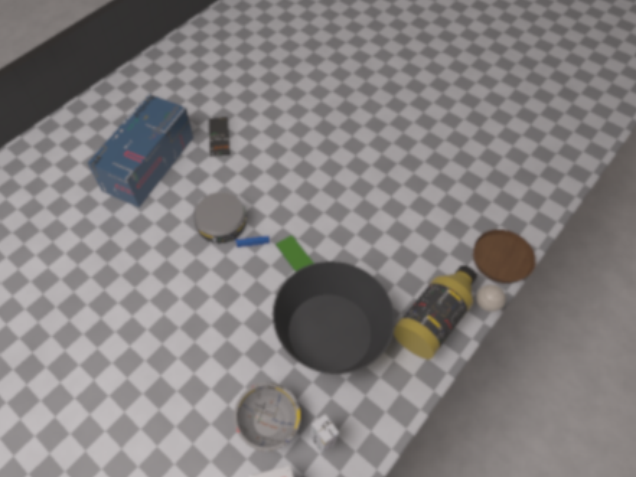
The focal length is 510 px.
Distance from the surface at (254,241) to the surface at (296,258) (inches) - 3 in
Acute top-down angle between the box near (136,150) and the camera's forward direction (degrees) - 20 deg
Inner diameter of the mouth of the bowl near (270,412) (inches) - 3 in
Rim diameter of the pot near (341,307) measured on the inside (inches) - 6 in
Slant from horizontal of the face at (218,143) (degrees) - 0 deg
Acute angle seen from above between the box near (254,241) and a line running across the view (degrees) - 10 deg
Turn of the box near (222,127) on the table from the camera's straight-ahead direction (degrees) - 13 deg
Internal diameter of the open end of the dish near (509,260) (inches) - 4 in
